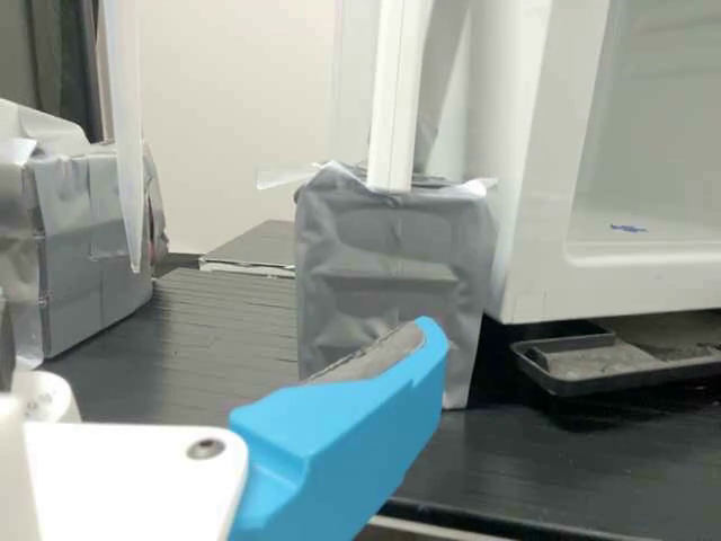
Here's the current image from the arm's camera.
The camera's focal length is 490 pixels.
How much distance separates the camera from the spot at pixel (x=87, y=260)?
Answer:
302mm
What's the camera depth reading for the spot at pixel (x=622, y=340)?
Answer:
301mm
hey which is further back, the spot at pixel (x=33, y=232) or the spot at pixel (x=92, y=106)
Answer:
The spot at pixel (x=92, y=106)
Find the distance between the spot at pixel (x=213, y=339) and the camera.
Answer:
324mm
Roughly how far is the spot at pixel (x=213, y=339) from the spot at pixel (x=482, y=130) in the actual scene?
Answer:
212mm
Find the depth of the spot at pixel (x=482, y=130).
Answer:
270mm
